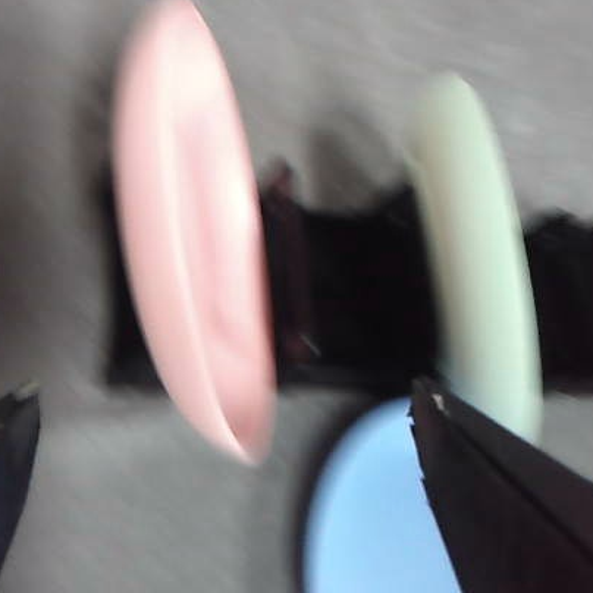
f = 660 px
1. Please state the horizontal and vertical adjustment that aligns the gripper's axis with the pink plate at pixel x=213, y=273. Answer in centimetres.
Left 0.9cm, down 8.0cm
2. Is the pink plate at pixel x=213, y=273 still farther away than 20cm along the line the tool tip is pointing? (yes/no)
Yes
